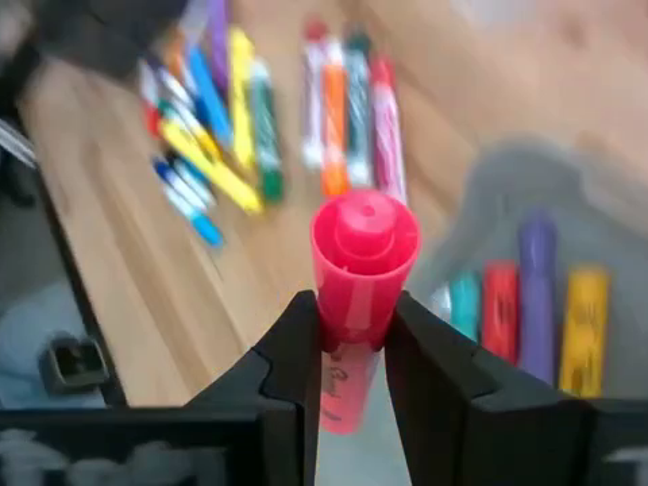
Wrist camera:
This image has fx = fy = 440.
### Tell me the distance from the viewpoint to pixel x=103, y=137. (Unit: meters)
0.485 metres.

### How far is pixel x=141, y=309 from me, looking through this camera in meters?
0.407 metres.

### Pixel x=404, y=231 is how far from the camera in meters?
0.074 metres.

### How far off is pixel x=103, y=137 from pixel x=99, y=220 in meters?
0.098 metres.

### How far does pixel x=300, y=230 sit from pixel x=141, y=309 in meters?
0.185 metres.

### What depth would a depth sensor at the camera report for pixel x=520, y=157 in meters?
0.192 metres.

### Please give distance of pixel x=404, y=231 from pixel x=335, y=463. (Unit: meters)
0.258 metres.

